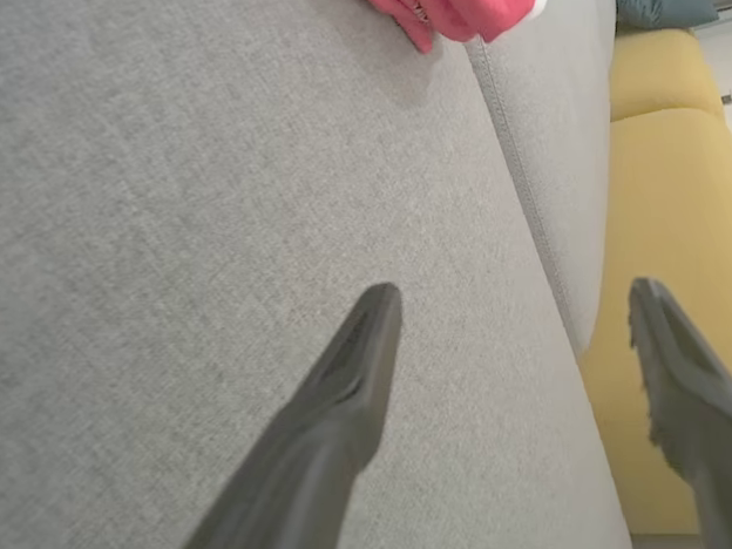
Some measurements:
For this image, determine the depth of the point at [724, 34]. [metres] 2.677 metres from the camera.
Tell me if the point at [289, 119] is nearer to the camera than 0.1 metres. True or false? False
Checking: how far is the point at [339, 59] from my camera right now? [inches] It's 9.5 inches away.
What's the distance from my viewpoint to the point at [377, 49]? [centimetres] About 26.9 centimetres.
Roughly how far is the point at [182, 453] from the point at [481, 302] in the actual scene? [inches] My estimate is 7.7 inches.
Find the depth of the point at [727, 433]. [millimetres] Approximately 63 millimetres.
